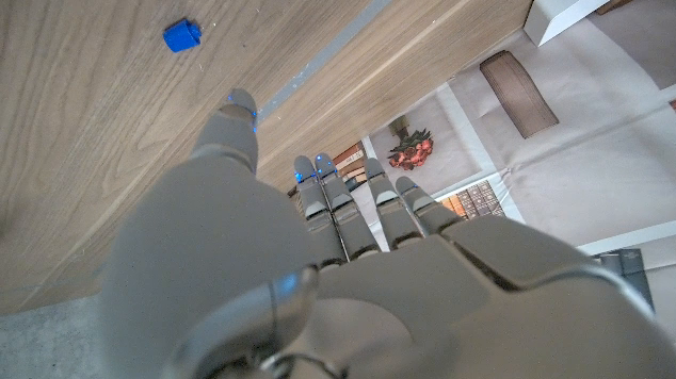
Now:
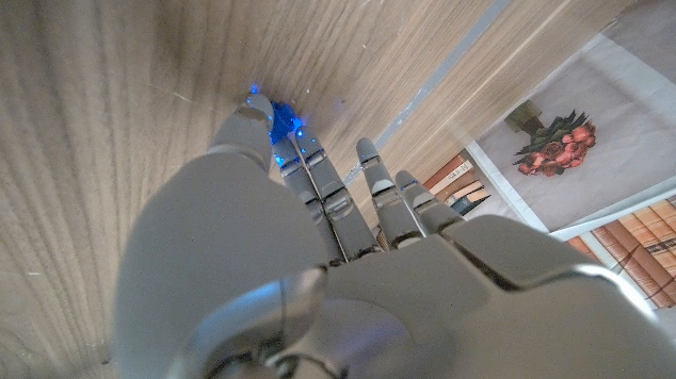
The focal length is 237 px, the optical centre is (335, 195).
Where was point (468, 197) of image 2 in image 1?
[356, 178]
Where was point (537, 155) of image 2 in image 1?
[401, 154]
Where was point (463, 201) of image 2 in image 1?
[352, 181]
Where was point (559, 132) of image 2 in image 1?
[415, 141]
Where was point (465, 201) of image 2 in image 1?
[354, 181]
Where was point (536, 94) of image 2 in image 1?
[409, 111]
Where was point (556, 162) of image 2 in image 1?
[410, 161]
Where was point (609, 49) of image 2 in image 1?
[448, 94]
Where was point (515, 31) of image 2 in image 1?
[376, 50]
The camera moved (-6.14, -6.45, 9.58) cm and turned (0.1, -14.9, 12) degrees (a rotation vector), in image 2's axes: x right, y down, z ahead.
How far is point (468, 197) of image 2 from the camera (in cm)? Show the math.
Match in image 1: (356, 178)
Lens distortion: small
Without the rotation = (356, 178) rotated by (-0.1, 14.9, -12) degrees = (416, 167)
Parallax in x = 416 - 468 = -52 px
Pixels from centre = 416 - 335 = 81 px
Depth = (focal length × move right - pixels from centre × move ahead) / parallax = (237 × (-6.14) - 81 × 9.58) / (-52) = (-1455.18 - 775.98) / (-52) = -2231.16 / (-52) = 42.9 cm
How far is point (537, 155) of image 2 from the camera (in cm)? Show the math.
Match in image 1: (401, 154)
Lens distortion: small
Without the rotation = (401, 154) rotated by (-0.1, 14.9, -12) degrees = (462, 129)
Parallax in x = 462 - 537 = -75 px
Pixels from centre = 462 - 335 = 127 px
Depth = (focal length × move right - pixels from centre × move ahead) / parallax = (237 × (-6.14) - 127 × 9.58) / (-75) = (-1455.18 - 1216.66) / (-75) = -2671.84 / (-75) = 35.6 cm
